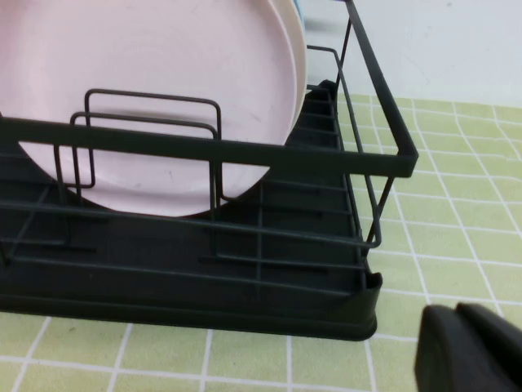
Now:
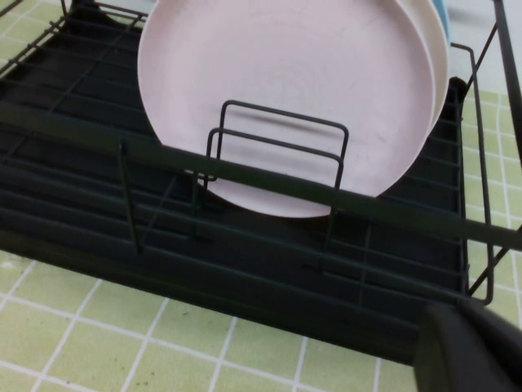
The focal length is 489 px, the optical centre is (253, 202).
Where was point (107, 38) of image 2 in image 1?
out of view
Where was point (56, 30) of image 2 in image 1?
out of view
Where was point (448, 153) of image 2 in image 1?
[329, 142]
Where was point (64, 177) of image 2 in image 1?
out of view
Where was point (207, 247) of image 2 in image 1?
[91, 255]
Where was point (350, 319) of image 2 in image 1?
[252, 300]
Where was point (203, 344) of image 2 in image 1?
[95, 356]
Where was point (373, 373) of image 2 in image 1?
[284, 351]
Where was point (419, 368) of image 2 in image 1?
on the gripper
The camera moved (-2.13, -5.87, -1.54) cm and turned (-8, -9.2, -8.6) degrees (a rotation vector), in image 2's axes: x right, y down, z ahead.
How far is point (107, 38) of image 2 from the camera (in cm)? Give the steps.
In image 1: out of view, so can't triangulate
Depth by eye ≈ 50.4 cm
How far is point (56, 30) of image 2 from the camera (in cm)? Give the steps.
In image 1: out of view, so can't triangulate
Depth by eye ≈ 49.9 cm
